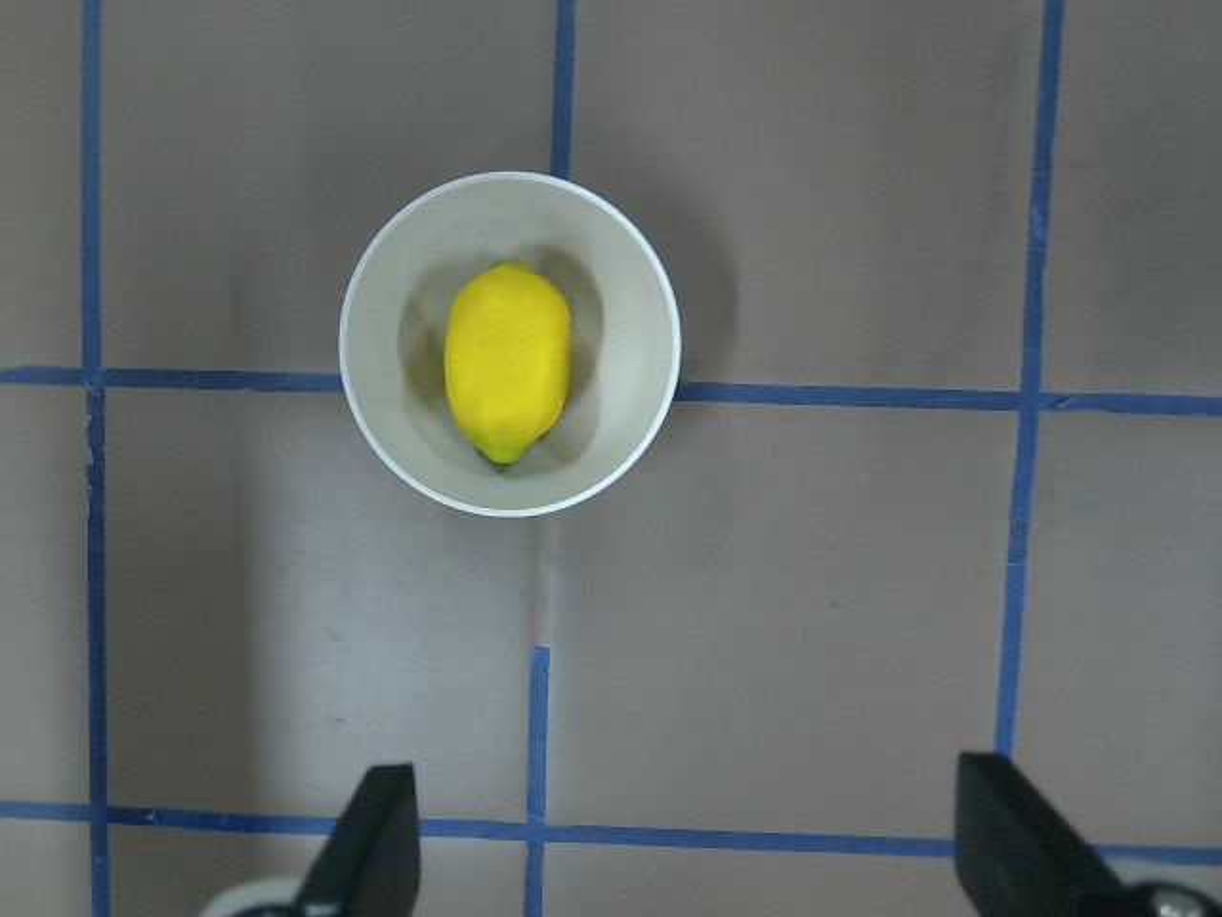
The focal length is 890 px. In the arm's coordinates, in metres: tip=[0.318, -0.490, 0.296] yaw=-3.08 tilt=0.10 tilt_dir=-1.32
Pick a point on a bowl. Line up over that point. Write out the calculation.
Bowl: pixel (482, 220)
Spot straight below the gripper: (655, 570)
Gap right in the picture ~ -0.078 m
Gap up in the picture ~ 0.171 m
Picture right, in the arm's axes = (cos(yaw), sin(yaw)) = (cos(-3.08), sin(-3.08)) = (-0.998, -0.062)
Picture up, in the arm's axes = (-sin(yaw), cos(yaw)) = (0.062, -0.998)
Move = gap right * picture right + gap up * picture up = -0.078 * (-0.998, -0.062) + 0.171 * (0.062, -0.998) = (0.088, -0.166) m
New position = tip + move = (0.318, -0.490) + (0.088, -0.166) = (0.406, -0.656) m
Length of the move = sqrt(0.088**2 + (-0.166)**2) = 0.188 m
Lined up before moving (within 0.02 m)? 0.188 >= 0.02, so no
